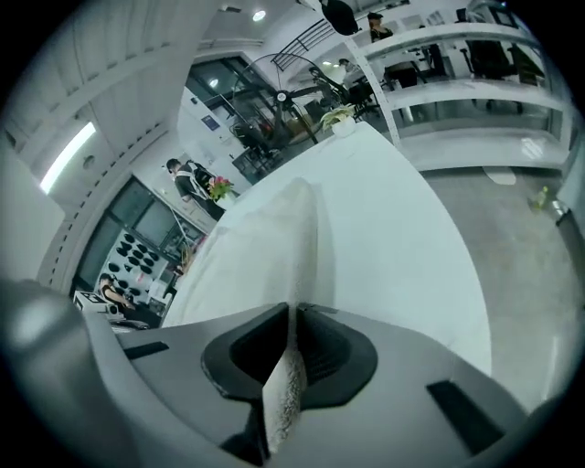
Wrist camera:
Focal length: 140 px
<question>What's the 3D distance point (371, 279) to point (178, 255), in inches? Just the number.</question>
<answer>139.3</answer>
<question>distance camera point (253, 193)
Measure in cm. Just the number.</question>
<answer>50.1</answer>
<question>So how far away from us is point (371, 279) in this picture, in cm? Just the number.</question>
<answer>9.8</answer>
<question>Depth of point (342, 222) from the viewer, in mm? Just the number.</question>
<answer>148</answer>
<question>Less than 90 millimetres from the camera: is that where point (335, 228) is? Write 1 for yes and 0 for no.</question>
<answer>0</answer>
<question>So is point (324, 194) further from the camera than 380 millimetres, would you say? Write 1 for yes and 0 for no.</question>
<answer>0</answer>
